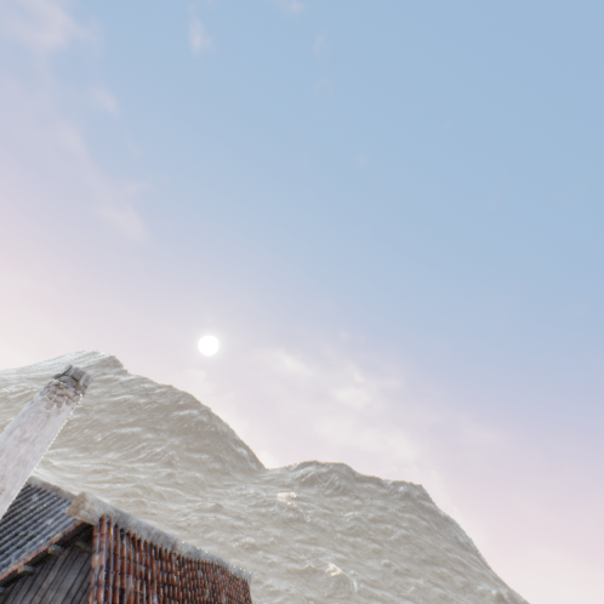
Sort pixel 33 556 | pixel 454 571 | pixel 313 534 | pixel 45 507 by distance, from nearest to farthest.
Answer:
1. pixel 33 556
2. pixel 45 507
3. pixel 313 534
4. pixel 454 571

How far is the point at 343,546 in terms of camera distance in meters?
72.2

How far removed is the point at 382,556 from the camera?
7331 cm

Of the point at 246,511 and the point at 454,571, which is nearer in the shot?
the point at 246,511

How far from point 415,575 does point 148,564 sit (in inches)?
3200

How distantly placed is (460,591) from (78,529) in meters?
88.0

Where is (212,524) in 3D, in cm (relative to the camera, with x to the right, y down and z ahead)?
(-1417, 3508, 6059)

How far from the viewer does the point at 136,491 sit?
64390 millimetres

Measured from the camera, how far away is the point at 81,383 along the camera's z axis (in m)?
8.15

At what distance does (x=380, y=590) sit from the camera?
192 ft

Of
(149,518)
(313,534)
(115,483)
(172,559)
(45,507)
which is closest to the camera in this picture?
(172,559)

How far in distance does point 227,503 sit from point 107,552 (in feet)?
259

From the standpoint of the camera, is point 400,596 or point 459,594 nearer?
point 400,596

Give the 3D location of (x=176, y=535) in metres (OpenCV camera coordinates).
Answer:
(-17.96, 33.22, 54.56)

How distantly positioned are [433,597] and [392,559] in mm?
10696

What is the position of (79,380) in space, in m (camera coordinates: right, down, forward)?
(-4.76, 1.68, 8.15)

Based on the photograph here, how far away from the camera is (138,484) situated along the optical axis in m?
66.9

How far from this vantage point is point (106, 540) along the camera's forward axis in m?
5.79

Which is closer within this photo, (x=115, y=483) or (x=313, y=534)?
(x=115, y=483)

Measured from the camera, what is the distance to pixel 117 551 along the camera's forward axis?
590cm

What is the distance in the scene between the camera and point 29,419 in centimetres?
732

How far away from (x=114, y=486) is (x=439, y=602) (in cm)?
5600

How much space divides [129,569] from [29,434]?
3173 millimetres
